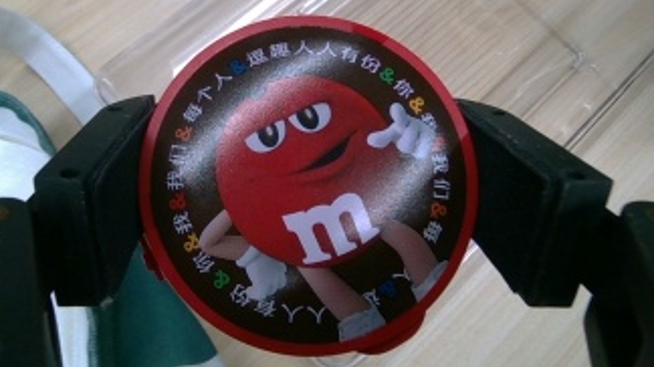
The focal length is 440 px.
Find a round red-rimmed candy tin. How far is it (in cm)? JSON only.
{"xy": [309, 180], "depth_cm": 7.4}
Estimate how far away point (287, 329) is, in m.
0.071
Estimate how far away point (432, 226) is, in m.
0.075
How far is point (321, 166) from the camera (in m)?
0.075
